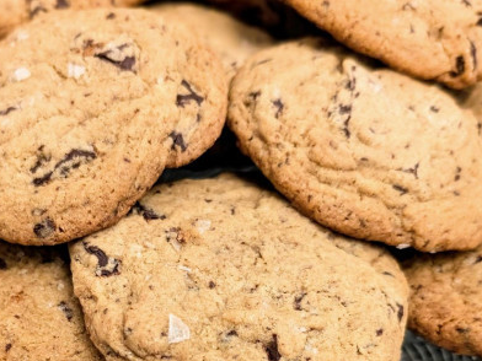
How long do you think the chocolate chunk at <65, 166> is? The real-world length of the chocolate chunk at <65, 166> comes to approximately 15 mm.
